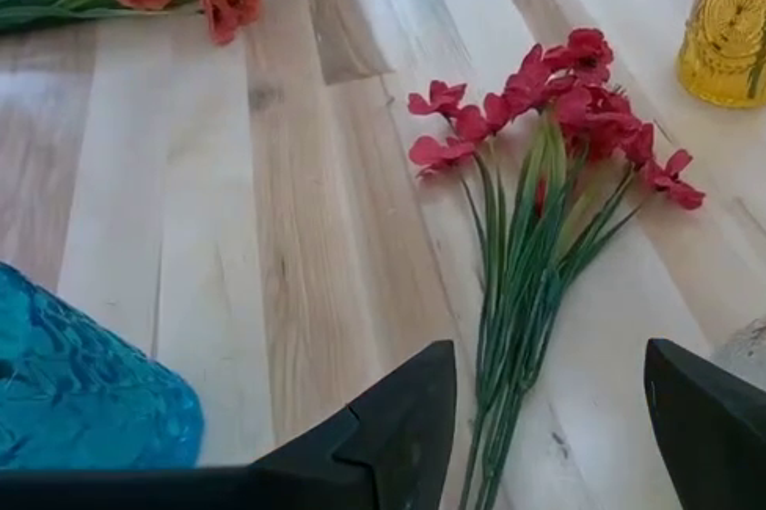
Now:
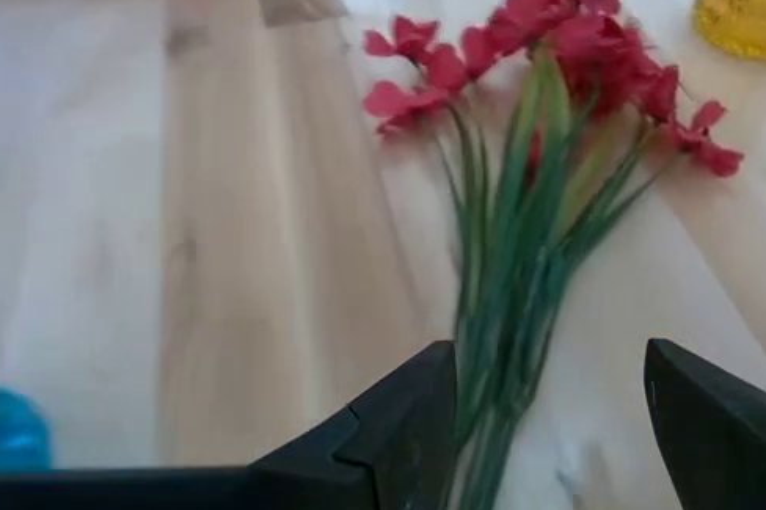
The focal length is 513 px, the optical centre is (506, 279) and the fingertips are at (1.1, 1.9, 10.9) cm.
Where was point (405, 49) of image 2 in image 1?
[440, 108]
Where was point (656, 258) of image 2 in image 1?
[634, 275]
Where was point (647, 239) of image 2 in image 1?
[627, 260]
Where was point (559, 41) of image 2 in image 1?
[559, 111]
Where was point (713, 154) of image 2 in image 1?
[681, 193]
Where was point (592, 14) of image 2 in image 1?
[584, 88]
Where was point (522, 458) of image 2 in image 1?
[527, 422]
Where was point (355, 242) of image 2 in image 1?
[404, 264]
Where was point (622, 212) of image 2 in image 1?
[608, 239]
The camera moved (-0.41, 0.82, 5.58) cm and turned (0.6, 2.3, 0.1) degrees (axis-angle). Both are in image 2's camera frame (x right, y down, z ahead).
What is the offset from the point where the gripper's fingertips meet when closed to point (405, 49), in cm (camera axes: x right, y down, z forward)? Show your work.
In image 1: (440, 108)
Lens distortion: small
With the camera's turn undone = (440, 108) rotated by (-0.6, -2.3, -0.1) degrees = (419, 113)
Disparity in y = 113 - 49 = 64 px
Pixels from centre = 113 - 279 = -166 px
Depth = (focal length · move down - pixels from centre · move ahead) / disparity = (513 · 0.82 - (-166) · 5.58) / 64 = (420.66 - (-926.28)) / 64 = 1346.94 / 64 = 21.0 cm
Right of the camera = (x - centre x) · depth / focal length = (405 - 506) · 21.0 / 513 = -4.1 cm
Down from the camera = (y - centre y) · depth / focal length = (49 - 279) · 21.0 / 513 = -9.4 cm
From the fingertips = (right, down, depth) - fingertips = (-4.1, -9.4, 21.0) - (1.1, 1.9, 10.9) = (-5.2, -11.3, 10.1) cm
If I closed now, would that point be between the fingertips? no
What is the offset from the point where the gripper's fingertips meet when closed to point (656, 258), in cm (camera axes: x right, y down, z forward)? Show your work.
In image 1: (634, 275)
Lens distortion: small
With the camera's turn undone = (634, 275) rotated by (-0.6, -2.3, -0.1) degrees = (612, 280)
Disparity in x = 612 - 656 = -44 px
Pixels from centre = 612 - 506 = 106 px
Depth = (focal length · move right - pixels from centre · move ahead) / disparity = (513 · (-0.41) - 106 · 5.58) / (-44) = (-210.33 - 591.48) / (-44) = -801.81 / (-44) = 18.2 cm
Right of the camera = (x - centre x) · depth / focal length = (656 - 506) · 18.2 / 513 = 5.3 cm
Down from the camera = (y - centre y) · depth / focal length = (258 - 279) · 18.2 / 513 = -0.7 cm
From the fingertips = (right, down, depth) - fingertips = (5.3, -0.7, 18.2) - (1.1, 1.9, 10.9) = (4.2, -2.6, 7.3) cm
If I closed now, would that point be between the fingertips? no
